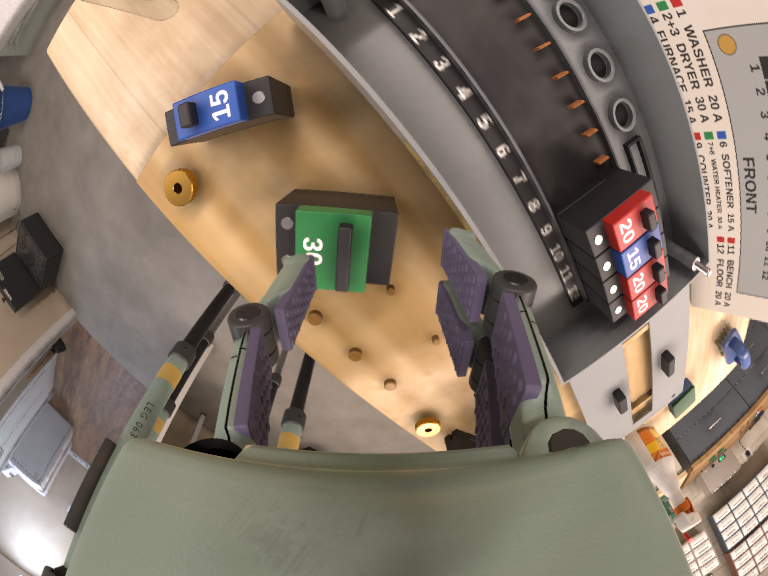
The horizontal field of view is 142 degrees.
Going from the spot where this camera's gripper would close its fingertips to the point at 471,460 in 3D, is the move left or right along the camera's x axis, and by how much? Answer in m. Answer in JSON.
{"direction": "right", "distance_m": 0.016}

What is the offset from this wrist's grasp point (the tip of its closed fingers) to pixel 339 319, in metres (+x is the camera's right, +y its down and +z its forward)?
(-0.038, 0.028, 0.147)

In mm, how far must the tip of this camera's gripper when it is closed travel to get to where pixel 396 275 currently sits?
129

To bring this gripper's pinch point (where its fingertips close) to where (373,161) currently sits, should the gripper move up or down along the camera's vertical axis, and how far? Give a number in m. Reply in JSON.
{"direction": "up", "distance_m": 0.093}

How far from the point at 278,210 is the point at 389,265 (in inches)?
3.09

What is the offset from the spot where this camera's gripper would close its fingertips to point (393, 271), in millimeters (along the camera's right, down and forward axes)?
(11, -14, 126)

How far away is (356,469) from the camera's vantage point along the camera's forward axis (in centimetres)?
3.9

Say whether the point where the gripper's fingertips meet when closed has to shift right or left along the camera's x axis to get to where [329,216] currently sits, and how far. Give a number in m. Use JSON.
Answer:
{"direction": "left", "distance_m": 0.028}

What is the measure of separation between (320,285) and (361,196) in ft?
0.235

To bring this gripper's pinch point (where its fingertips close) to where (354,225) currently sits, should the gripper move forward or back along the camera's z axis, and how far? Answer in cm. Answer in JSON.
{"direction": "forward", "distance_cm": 4.2}

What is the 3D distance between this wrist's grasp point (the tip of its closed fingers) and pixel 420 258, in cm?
12.8

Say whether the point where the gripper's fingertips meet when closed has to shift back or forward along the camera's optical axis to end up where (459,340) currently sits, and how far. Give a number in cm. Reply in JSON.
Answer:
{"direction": "back", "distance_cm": 2.0}

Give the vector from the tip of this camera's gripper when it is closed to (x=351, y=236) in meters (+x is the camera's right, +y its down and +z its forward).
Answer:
(-0.015, -0.028, 0.035)

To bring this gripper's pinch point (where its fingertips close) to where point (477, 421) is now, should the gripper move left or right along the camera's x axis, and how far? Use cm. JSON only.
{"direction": "right", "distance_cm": 3.3}

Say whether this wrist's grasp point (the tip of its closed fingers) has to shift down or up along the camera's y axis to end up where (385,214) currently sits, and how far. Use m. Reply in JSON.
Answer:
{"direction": "up", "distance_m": 0.045}

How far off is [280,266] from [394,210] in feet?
0.271

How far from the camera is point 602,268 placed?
0.625ft

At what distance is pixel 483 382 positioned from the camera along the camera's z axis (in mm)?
91

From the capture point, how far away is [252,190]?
219 millimetres

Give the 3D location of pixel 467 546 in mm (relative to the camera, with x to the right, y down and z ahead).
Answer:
(9, 29, 25)
